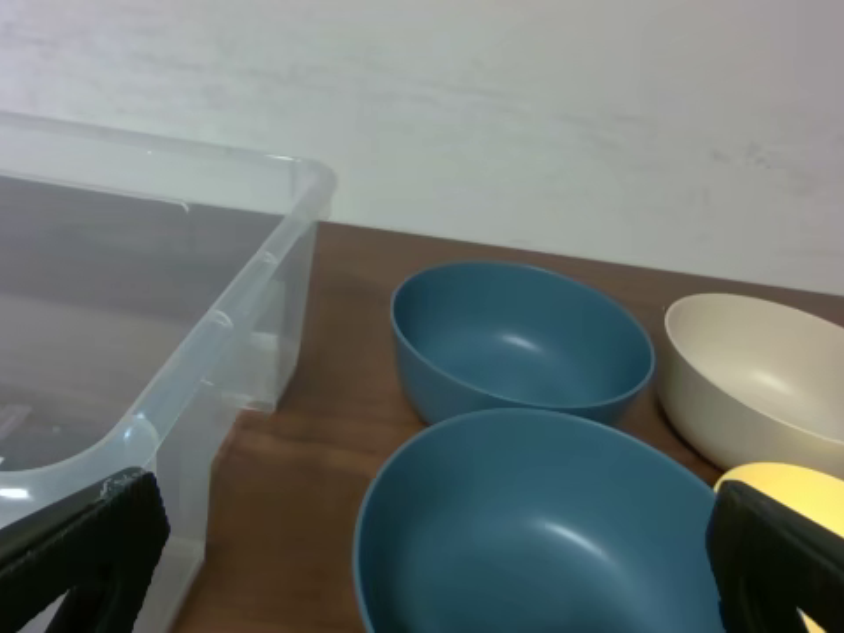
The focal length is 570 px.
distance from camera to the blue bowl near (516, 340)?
Around 17.3 inches.
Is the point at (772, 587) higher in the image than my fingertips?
No.
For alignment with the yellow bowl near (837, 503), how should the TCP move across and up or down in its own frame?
8.4 inches to the right and 5.5 inches down.
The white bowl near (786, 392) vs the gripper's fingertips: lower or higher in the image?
Higher.
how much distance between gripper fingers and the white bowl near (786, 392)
Around 17.4 inches.
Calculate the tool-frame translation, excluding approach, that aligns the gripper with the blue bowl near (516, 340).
2.6 inches to the right and 5.1 inches down.
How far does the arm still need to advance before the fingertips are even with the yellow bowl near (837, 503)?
Around 6.1 inches.
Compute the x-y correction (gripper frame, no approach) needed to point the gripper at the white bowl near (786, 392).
10.8 inches to the right and 6.5 inches down.
